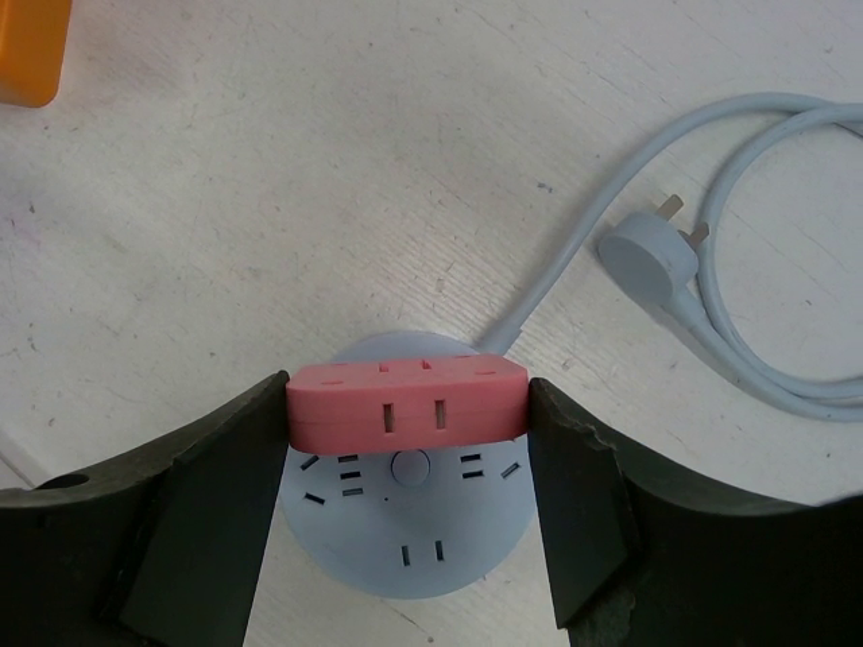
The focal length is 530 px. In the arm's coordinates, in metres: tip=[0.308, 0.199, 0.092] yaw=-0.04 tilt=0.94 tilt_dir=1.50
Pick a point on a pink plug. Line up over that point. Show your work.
Pink plug: at (405, 402)
Going straight down, the gripper lands at: (409, 390)
Offset right in the image ≈ -0.001 m
Offset up in the image ≈ -0.002 m
Image right, in the arm's axes = (cos(yaw), sin(yaw)) = (cos(-0.04), sin(-0.04)) = (0.999, -0.040)
Image up, in the arm's axes = (-sin(yaw), cos(yaw)) = (0.040, 0.999)
Move = offset right × image right + offset up × image up = -0.001 × (0.999, -0.040) + (-0.002) × (0.040, 0.999) = (-0.001, -0.002) m
New position = tip + move = (0.308, 0.199) + (-0.001, -0.002) = (0.307, 0.197) m
Length of the move = √((-0.001)² + (-0.002)²) = 0.002 m
Lined up already (within 0.02 m)? 0.002 < 0.02, so yes
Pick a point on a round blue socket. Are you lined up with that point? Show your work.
Round blue socket: at (405, 546)
Going straight down, the gripper lands at: (409, 390)
Offset right in the image ≈ -0.001 m
Offset up in the image ≈ -0.061 m
Image right, in the arm's axes = (cos(yaw), sin(yaw)) = (cos(-0.04), sin(-0.04)) = (0.999, -0.040)
Image up, in the arm's axes = (-sin(yaw), cos(yaw)) = (0.040, 0.999)
Move = offset right × image right + offset up × image up = -0.001 × (0.999, -0.040) + (-0.061) × (0.040, 0.999) = (-0.003, -0.061) m
New position = tip + move = (0.308, 0.199) + (-0.003, -0.061) = (0.305, 0.138) m
Length of the move = √((-0.003)² + (-0.061)²) = 0.061 m
Lined up (within 0.02 m)? 0.061 ≥ 0.02, so no
